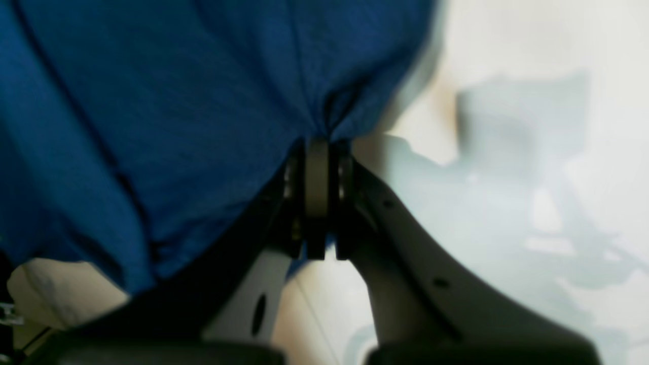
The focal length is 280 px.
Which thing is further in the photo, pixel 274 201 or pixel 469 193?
pixel 469 193

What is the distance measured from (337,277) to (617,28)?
0.178 metres

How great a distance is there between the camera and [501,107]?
119mm

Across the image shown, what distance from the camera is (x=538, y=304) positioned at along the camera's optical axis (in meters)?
0.147

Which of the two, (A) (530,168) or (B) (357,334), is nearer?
(A) (530,168)

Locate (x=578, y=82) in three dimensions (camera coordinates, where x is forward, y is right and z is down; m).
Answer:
(0.106, 0.098, -0.039)

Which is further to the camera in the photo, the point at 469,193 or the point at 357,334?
the point at 357,334

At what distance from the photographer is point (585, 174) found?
117 mm

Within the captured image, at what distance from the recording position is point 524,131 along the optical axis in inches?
4.68

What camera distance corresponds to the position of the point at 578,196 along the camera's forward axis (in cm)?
12.1

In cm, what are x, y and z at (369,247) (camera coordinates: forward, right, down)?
(8.0, 1.3, 1.8)

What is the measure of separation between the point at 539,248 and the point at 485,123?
0.068 m

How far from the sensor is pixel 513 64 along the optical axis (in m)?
0.111

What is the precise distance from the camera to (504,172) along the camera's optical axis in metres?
0.128

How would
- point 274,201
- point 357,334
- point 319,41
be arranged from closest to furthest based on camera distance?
1. point 274,201
2. point 319,41
3. point 357,334

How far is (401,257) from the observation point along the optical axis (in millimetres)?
63

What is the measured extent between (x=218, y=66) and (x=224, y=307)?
0.135 meters

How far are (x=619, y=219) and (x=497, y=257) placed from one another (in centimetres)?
5.1

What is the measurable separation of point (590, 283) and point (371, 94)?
0.139m

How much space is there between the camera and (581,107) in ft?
0.357

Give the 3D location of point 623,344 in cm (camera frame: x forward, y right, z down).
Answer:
(13.7, 15.2, 8.2)

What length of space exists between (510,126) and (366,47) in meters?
0.071

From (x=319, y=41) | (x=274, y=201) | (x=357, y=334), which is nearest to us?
(x=274, y=201)
